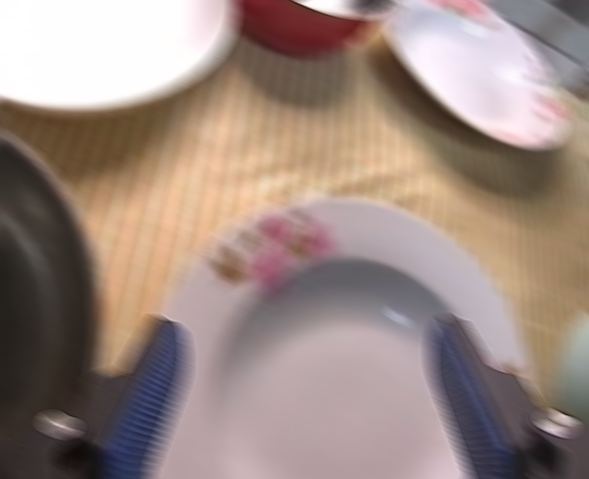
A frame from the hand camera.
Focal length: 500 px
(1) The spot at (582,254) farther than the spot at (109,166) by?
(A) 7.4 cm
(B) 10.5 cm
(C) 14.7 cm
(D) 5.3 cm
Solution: B
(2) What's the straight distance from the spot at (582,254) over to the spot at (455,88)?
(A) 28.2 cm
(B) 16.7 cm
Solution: B
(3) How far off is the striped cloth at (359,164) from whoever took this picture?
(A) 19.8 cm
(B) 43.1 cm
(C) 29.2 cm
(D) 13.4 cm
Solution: C
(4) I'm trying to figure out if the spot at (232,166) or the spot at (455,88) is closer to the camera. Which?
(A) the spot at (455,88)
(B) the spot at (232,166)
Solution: B
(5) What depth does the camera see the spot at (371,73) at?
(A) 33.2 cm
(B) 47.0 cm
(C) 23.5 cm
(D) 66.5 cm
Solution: A
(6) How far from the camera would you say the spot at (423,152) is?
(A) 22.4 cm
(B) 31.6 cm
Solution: B
